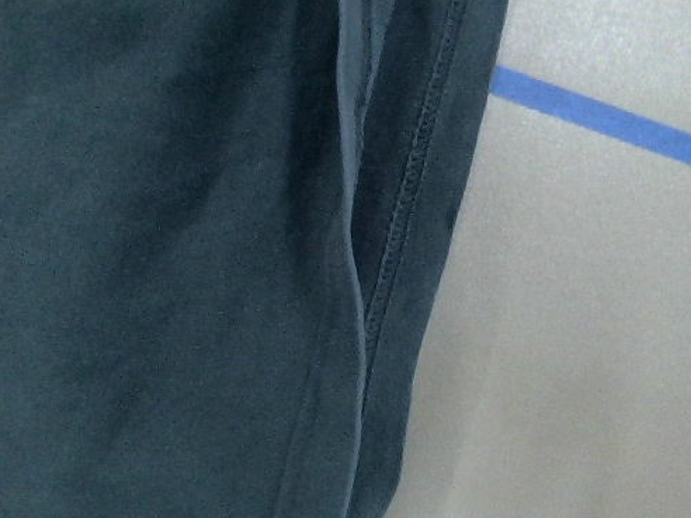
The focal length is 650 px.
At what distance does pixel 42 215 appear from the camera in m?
0.20

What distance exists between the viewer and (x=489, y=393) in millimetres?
207

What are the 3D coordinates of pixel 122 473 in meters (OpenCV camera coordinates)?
(-0.065, 0.063, 0.193)

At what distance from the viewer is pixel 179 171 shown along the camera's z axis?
199 millimetres

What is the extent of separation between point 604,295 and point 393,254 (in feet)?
0.23

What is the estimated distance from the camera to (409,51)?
0.669 feet

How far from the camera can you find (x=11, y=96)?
20.0 centimetres

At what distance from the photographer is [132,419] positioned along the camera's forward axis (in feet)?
0.64

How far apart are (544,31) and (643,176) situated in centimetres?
5.8

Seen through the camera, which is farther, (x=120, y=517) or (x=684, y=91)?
(x=684, y=91)

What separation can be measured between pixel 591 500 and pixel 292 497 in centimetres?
9.7

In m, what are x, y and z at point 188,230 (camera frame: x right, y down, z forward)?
(-0.048, -0.009, 0.199)

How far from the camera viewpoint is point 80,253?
0.20 metres

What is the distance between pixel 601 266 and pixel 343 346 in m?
0.09

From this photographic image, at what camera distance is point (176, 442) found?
7.68 inches

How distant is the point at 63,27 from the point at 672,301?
211mm

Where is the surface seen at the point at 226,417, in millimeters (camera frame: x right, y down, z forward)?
(-36, 48, 196)

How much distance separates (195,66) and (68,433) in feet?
0.38

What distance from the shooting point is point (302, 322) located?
0.654ft
